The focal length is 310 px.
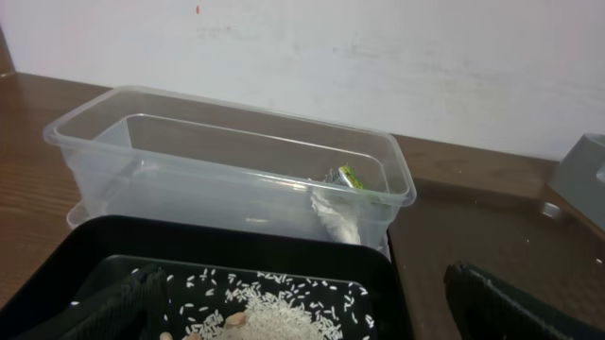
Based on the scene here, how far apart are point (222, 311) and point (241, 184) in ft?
0.34

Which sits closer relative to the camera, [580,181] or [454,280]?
[454,280]

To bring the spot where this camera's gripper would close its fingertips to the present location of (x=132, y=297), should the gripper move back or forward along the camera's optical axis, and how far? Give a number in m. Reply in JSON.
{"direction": "back", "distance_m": 0.018}

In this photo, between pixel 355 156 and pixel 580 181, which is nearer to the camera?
pixel 355 156

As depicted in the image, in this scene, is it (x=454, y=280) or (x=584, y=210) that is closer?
(x=454, y=280)

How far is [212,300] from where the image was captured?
0.25 meters

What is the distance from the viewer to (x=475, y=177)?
20.61 inches

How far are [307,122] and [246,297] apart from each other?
0.20 metres

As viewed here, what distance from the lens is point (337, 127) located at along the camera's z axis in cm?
36.0

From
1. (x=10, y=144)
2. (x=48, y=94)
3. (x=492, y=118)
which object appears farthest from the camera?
(x=492, y=118)

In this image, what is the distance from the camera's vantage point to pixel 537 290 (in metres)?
0.32

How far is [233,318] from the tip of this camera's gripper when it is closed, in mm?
179

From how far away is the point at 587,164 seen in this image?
48.1 cm

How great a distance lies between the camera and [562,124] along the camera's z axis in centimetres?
60.1

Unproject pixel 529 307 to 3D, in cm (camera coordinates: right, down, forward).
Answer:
(4.9, 3.0, 6.6)

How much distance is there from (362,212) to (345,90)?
361 millimetres

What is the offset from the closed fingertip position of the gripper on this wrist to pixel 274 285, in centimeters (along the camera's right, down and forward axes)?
(-2.6, 7.0, 18.1)

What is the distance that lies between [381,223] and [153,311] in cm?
22.0

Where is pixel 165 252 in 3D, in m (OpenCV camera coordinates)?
(-0.125, 0.074, 0.276)

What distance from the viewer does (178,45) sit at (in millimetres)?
543

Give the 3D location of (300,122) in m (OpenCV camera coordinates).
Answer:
(-0.006, -0.057, 0.364)

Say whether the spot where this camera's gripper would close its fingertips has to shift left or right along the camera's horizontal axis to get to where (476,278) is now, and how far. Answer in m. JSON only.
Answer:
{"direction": "right", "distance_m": 0.047}

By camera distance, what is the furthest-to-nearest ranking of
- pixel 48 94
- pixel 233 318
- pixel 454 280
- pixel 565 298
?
pixel 48 94 > pixel 565 298 > pixel 233 318 > pixel 454 280

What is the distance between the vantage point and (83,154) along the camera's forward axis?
25.4cm

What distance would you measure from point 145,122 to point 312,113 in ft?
1.04

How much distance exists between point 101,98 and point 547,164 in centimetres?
77.1

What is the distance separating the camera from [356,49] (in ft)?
1.77
